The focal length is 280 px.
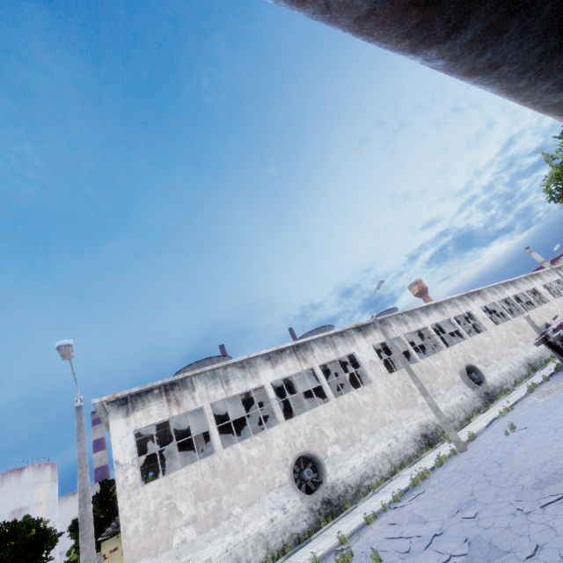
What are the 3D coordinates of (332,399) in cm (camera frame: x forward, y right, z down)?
(1953, 351, 821)

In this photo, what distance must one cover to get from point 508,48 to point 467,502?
12.8m

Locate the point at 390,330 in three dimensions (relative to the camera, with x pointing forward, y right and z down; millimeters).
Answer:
(25625, 9890, 4444)

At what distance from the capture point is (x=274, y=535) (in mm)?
14000

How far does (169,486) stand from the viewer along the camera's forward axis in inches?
546

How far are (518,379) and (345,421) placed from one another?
66.7 ft

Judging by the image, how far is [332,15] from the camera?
1.05m

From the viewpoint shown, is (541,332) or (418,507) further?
(541,332)

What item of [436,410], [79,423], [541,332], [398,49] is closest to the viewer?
[398,49]

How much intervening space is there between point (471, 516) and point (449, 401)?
1667 cm

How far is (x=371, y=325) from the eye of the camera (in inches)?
993

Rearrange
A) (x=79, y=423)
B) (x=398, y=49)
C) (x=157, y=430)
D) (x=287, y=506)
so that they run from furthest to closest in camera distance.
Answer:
(x=157, y=430) → (x=287, y=506) → (x=79, y=423) → (x=398, y=49)

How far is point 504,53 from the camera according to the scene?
1378 mm

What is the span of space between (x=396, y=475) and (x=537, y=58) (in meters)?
21.0

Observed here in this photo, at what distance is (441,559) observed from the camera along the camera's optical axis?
7305mm

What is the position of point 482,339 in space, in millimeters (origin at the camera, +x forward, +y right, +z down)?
(29203, 20853, 5978)

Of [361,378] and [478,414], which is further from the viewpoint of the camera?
[361,378]

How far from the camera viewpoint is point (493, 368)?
2698 centimetres

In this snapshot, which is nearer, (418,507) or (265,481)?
(418,507)

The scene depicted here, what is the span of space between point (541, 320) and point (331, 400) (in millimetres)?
33445

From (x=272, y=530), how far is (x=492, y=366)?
24.8 metres

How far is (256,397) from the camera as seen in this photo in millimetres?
30891

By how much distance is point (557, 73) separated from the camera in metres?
1.63
